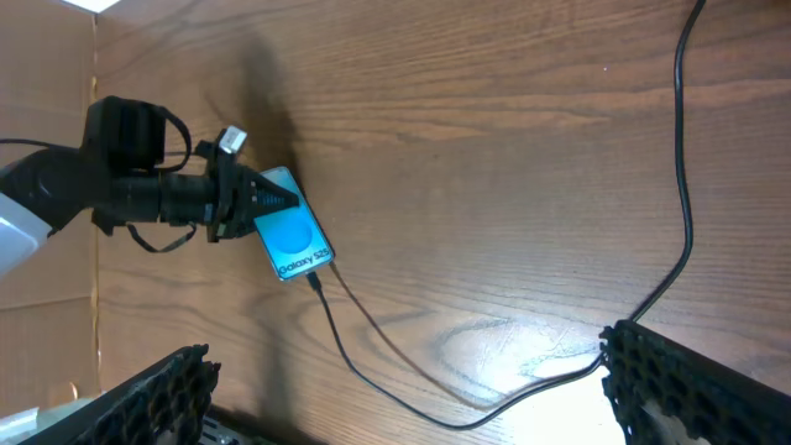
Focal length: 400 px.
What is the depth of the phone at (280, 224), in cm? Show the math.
Actual span ≈ 6.8 cm
Edge pixels: (259, 235), (310, 210)
Apparent span = √((310 − 259)² + (235 − 210)²) = 57 px
Distance = focal length × actual span / apparent span = 400 × 6.8 / 57 = 47.7 cm
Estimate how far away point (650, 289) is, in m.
0.322
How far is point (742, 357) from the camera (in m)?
0.292
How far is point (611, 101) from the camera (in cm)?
33.6
